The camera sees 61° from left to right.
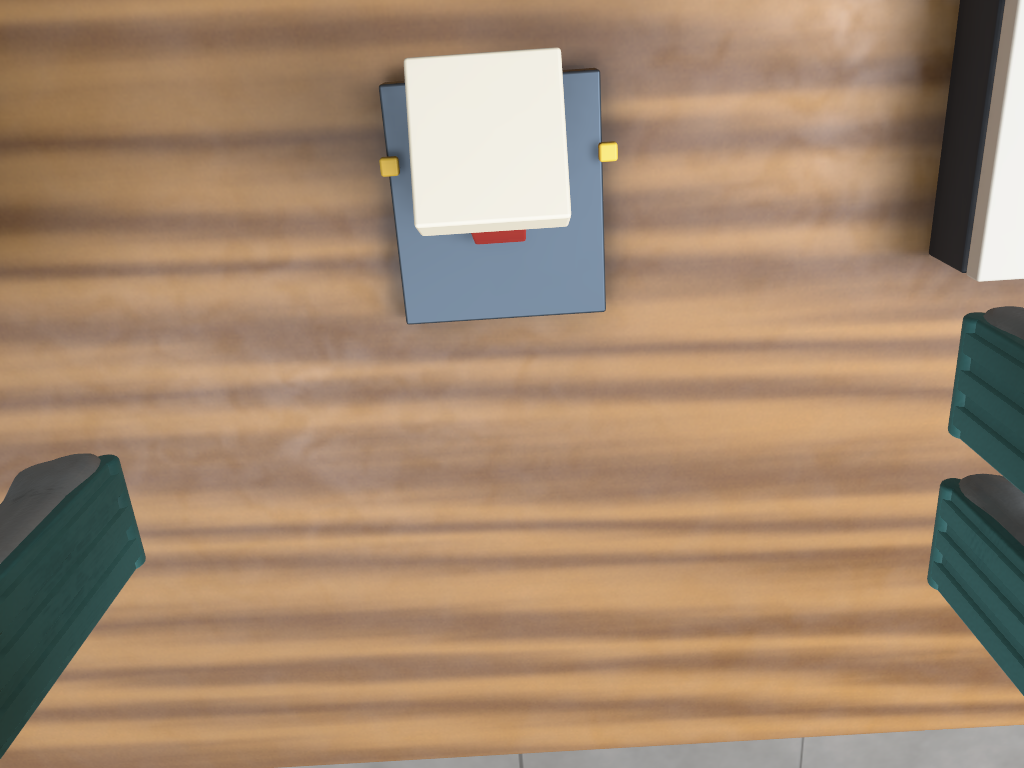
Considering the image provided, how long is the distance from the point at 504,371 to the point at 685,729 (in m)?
0.384

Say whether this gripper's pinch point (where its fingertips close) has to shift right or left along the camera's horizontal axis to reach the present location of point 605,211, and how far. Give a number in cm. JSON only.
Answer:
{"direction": "right", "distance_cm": 6.1}

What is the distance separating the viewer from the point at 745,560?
71.3cm

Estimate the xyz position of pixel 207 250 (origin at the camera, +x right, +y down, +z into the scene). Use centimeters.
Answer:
(-21.3, -9.3, 60.8)

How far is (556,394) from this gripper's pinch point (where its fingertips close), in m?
0.525

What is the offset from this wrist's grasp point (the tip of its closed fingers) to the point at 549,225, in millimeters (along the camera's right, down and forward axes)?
(15, -92, 295)

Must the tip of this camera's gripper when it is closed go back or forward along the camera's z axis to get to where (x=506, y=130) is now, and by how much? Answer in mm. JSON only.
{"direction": "forward", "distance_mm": 276}

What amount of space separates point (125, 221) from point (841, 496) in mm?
573

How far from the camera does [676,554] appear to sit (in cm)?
71.0

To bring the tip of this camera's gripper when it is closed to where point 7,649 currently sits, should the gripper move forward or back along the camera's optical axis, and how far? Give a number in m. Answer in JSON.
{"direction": "back", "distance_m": 0.031}

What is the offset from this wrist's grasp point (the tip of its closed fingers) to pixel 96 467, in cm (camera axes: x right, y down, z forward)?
(-6.2, -0.3, -0.7)

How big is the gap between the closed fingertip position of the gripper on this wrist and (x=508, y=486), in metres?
0.558

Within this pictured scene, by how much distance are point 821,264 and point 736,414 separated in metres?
0.127

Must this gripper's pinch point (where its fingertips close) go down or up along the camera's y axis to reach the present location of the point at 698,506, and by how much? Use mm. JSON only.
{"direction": "down", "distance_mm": 83}

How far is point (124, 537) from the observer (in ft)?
0.418

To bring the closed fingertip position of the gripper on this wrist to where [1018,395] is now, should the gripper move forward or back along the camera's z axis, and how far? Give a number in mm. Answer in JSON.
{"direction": "back", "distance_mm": 21}

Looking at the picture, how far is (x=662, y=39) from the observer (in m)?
0.558

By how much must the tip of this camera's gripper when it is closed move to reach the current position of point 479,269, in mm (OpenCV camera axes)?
(-26, -92, 463)

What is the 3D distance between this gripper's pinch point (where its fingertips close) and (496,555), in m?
0.593

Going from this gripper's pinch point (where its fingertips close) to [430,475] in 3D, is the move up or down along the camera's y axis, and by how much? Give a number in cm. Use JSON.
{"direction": "down", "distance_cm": 5.7}
